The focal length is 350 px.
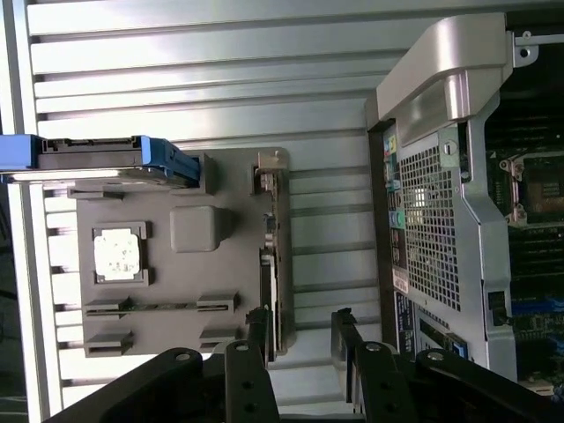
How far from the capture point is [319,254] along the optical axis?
1.191 feet

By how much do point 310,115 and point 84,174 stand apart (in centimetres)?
22.7

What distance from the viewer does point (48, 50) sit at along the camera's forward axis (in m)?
0.359

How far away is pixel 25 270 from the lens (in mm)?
359

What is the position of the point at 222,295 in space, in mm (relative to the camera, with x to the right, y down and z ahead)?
(-59, 81, 351)

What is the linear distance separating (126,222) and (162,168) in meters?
0.148

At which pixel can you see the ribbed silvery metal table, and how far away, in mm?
(194, 79), 359 mm

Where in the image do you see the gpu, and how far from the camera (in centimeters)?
[275, 256], 28.2 centimeters

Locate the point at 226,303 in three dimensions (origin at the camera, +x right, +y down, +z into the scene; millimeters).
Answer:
(-52, 84, 333)

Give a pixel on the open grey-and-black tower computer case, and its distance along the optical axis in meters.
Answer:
(431,220), 0.255 meters

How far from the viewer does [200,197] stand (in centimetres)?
35.2

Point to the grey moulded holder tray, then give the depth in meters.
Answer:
(175, 283), 0.355 meters

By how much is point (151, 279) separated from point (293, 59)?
270 mm

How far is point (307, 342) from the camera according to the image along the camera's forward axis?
36.4 centimetres

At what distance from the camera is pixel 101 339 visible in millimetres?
338

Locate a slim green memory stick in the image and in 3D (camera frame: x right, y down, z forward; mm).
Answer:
[162,305], at (-118, 89, 345)

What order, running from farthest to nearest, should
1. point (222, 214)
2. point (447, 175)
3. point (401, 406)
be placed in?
point (222, 214), point (447, 175), point (401, 406)

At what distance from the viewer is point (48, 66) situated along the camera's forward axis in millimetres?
359

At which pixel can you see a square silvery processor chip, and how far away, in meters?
[117,252], 0.338 meters

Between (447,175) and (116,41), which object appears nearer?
(447,175)

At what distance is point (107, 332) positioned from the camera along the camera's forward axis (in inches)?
13.87

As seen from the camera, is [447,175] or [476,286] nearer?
[476,286]

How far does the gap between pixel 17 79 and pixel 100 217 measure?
17.0 centimetres
